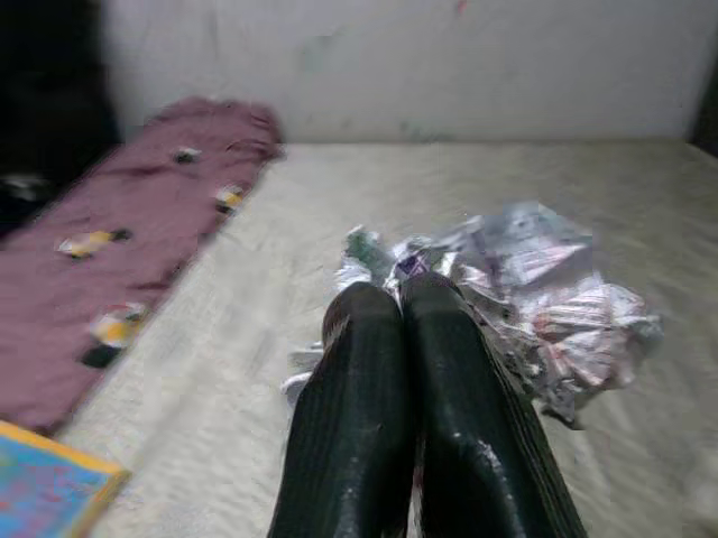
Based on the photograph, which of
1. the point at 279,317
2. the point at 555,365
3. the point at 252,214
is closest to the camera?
the point at 555,365

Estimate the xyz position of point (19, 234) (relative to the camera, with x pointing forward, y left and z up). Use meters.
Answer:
(0.980, 0.732, 0.070)

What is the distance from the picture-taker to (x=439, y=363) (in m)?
0.07

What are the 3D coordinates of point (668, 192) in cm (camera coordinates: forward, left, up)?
(108.1, -74.0, 17.9)

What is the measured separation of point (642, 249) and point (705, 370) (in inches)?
12.72

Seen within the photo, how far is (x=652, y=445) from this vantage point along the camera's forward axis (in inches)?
20.65

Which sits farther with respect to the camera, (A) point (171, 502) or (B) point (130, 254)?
(B) point (130, 254)

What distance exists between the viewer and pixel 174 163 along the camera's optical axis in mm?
1210

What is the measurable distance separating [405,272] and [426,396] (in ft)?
0.17

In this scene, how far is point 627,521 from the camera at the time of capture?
1.490 ft

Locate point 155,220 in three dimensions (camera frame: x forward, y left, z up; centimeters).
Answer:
(99.5, 44.5, 10.2)

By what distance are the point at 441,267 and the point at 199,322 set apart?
2.256ft

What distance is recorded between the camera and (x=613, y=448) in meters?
0.52

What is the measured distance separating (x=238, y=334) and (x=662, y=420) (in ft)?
1.93

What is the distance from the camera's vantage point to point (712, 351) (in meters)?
0.65

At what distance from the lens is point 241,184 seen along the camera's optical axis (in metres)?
1.16

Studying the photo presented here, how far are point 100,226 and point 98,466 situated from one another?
2.033 feet

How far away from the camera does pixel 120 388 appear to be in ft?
2.07

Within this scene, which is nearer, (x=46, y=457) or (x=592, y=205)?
(x=46, y=457)

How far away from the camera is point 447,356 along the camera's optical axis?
66mm

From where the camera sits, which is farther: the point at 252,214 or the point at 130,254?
the point at 252,214

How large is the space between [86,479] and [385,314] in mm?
576

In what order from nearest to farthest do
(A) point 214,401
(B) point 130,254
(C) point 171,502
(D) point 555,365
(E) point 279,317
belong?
(D) point 555,365 < (C) point 171,502 < (A) point 214,401 < (E) point 279,317 < (B) point 130,254
